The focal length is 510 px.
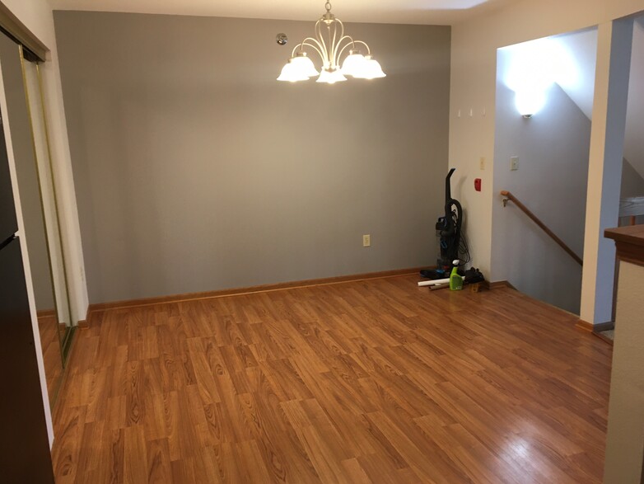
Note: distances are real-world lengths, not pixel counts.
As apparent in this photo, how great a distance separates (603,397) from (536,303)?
164 centimetres

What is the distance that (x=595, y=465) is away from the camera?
2243 millimetres

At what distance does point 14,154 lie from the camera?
2.43 metres

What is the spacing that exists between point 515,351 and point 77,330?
3289mm

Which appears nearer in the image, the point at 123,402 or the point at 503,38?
the point at 123,402

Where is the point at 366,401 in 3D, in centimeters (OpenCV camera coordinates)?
(25, 89, 284)

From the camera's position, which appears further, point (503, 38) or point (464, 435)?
point (503, 38)

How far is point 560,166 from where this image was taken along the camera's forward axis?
4.82 meters

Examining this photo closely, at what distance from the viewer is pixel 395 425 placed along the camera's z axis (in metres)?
2.60

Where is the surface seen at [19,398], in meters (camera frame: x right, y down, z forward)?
(-1.00, 0.52, 1.68)

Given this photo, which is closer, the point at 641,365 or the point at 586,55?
the point at 641,365

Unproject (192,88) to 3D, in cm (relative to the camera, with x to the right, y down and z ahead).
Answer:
(-112, -133, 442)

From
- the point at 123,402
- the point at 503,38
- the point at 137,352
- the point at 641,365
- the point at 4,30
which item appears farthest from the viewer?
the point at 503,38

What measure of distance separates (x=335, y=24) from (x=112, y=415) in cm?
351

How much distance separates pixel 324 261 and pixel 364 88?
1.71 m

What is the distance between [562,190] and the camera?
16.0ft

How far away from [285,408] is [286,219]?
236cm

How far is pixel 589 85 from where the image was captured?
4.36m

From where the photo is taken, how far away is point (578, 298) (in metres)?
5.40

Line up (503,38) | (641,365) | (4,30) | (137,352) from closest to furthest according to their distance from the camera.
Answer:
(641,365), (4,30), (137,352), (503,38)

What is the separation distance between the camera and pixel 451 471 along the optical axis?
224cm

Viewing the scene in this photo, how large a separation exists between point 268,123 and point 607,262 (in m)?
2.99

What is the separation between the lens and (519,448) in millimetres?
2388
